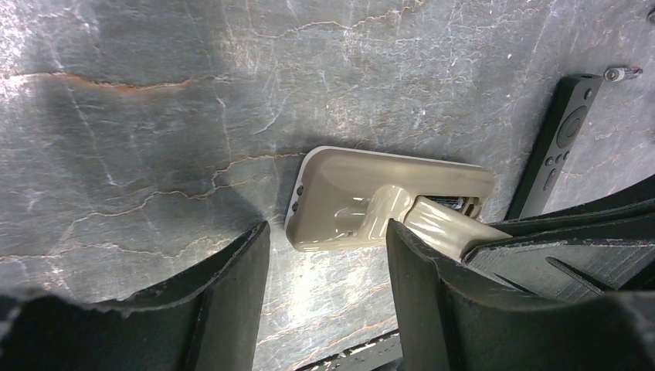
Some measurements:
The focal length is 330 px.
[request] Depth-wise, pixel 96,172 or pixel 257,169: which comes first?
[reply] Pixel 96,172
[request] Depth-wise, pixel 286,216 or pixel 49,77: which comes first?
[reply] Pixel 49,77
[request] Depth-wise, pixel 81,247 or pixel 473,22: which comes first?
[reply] Pixel 81,247
